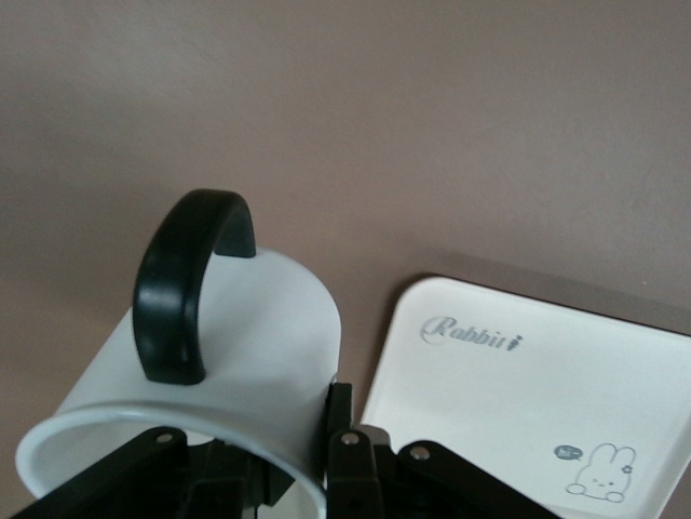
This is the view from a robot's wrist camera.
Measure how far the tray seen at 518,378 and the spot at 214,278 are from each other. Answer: 0.312 m
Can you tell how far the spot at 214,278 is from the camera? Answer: 0.146 m
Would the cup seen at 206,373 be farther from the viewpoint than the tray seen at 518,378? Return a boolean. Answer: false
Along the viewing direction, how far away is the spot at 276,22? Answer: 0.298 m
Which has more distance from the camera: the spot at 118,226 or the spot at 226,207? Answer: the spot at 118,226
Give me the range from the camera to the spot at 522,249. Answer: 0.342 m
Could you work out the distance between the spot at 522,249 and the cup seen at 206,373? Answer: 0.291 m
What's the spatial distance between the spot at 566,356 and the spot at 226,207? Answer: 0.343 m
